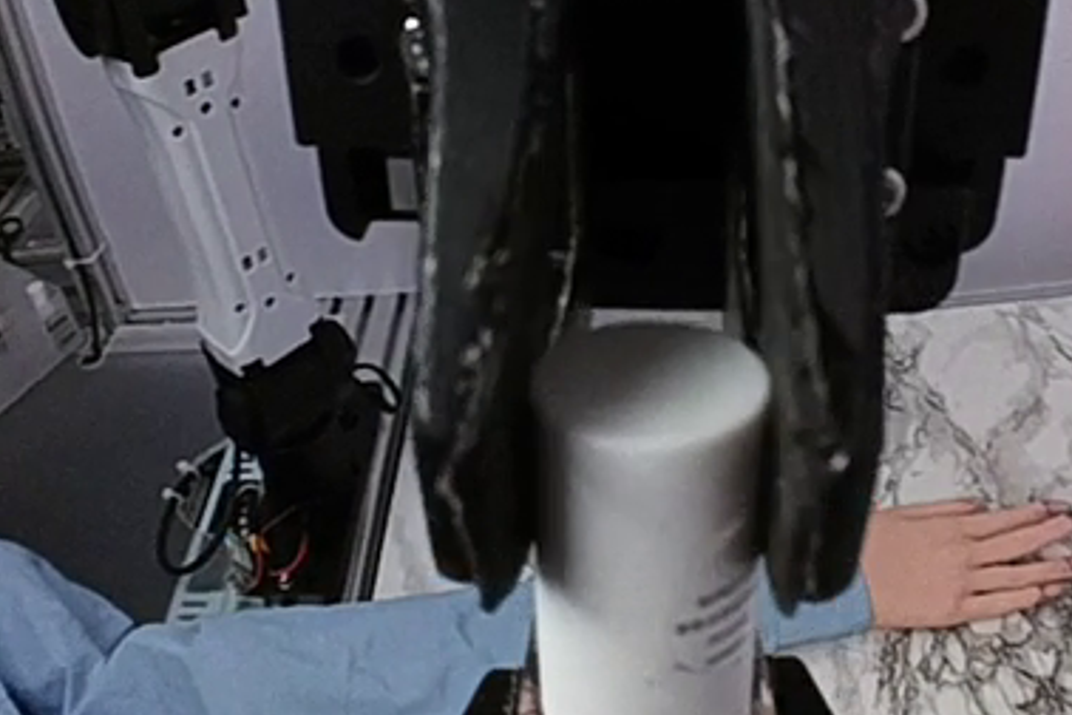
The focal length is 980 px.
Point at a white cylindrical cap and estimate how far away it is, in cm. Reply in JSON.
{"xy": [650, 412], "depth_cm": 5.7}
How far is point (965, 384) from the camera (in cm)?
68.0
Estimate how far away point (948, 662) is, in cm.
48.9
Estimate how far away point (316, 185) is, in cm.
78.5
